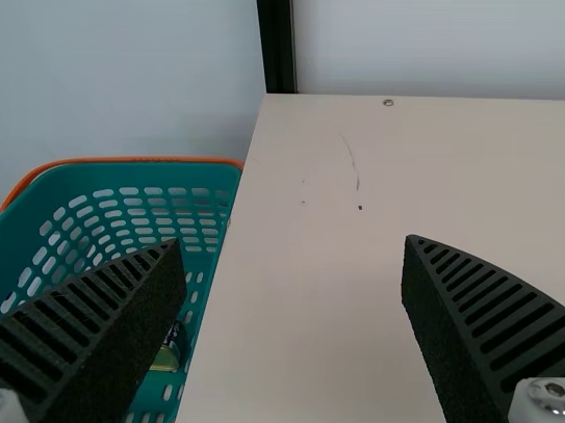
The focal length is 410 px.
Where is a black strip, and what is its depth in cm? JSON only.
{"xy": [271, 20], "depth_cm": 49.0}
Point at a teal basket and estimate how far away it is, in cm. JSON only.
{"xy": [83, 215], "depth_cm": 55.1}
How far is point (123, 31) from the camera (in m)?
0.555
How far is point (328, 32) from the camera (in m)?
0.545
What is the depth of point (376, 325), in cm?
32.0
